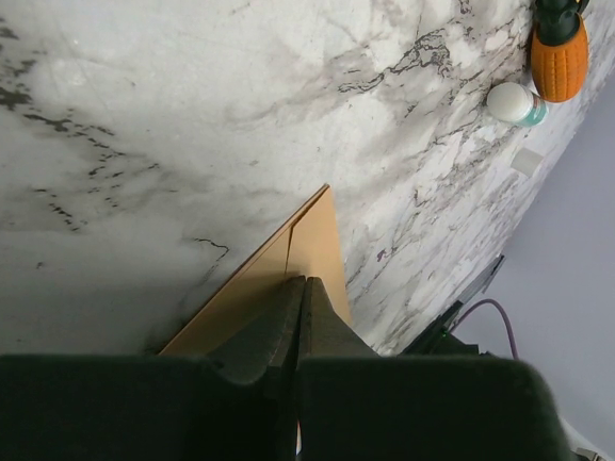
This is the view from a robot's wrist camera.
Which is more close to camera, the spot at (x=546, y=260) or the spot at (x=255, y=167)?
=> spot at (x=255, y=167)
Which is nearer to us in this shot, the spot at (x=513, y=60) or the spot at (x=195, y=230)?
=> spot at (x=195, y=230)
What's the range from the camera to the spot at (x=290, y=76)? Report lengths in inches.
=> 3.6
What is the depth value of the spot at (x=64, y=225)? Report lengths in inches.
=> 2.8
